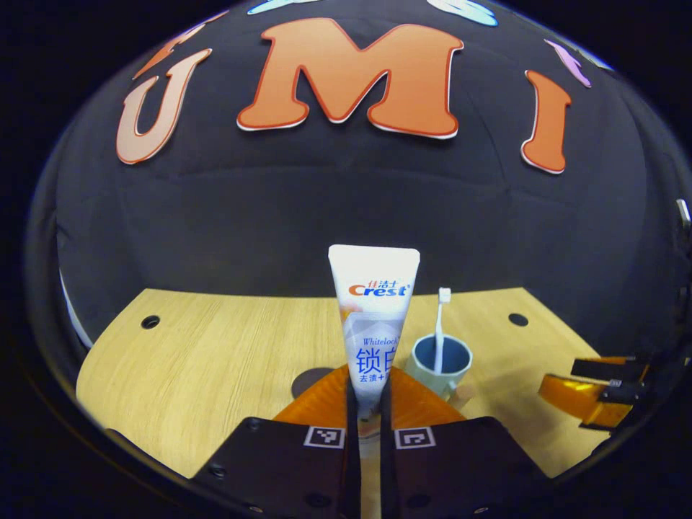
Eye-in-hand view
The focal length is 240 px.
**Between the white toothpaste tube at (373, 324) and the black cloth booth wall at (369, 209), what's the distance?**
Roughly 35.8 cm.

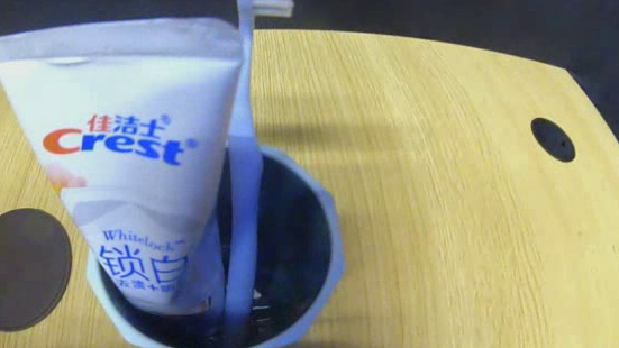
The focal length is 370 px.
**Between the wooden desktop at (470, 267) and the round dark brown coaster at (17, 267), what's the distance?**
Roughly 29.5 cm.

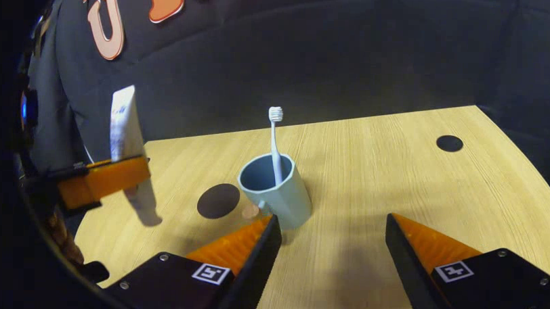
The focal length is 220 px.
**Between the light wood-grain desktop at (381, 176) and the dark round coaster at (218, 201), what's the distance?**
Roughly 29.9 cm.

